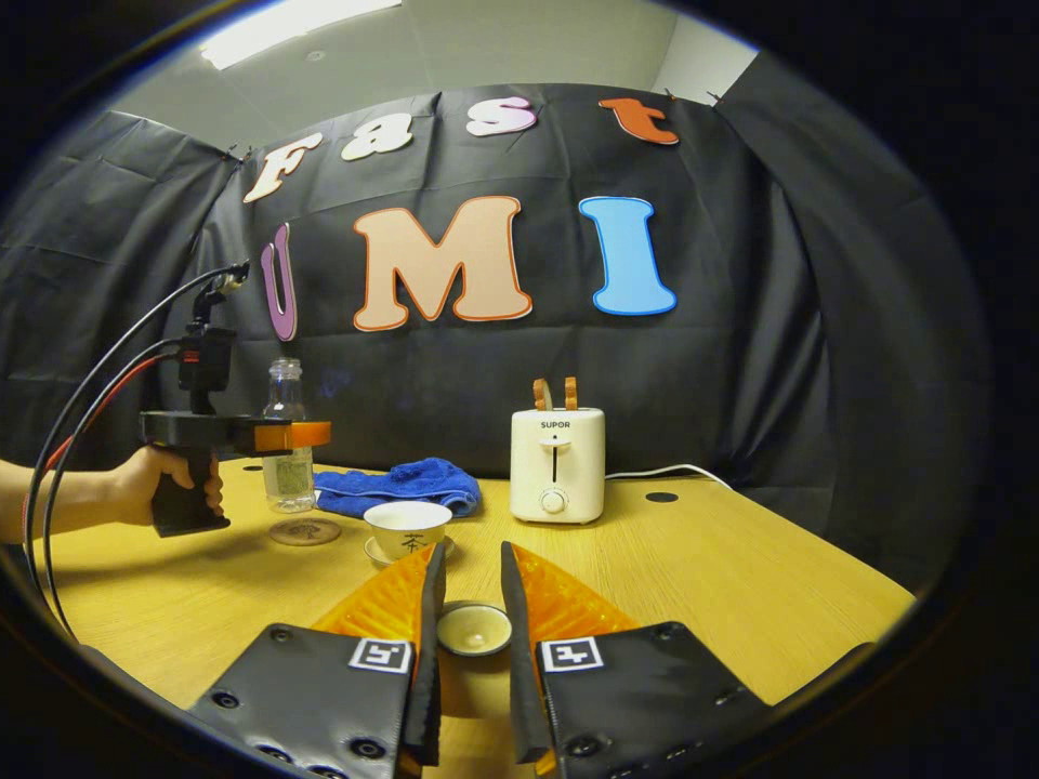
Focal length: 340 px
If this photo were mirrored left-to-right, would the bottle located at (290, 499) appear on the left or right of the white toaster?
right
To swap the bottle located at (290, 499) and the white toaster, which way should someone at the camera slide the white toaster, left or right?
left
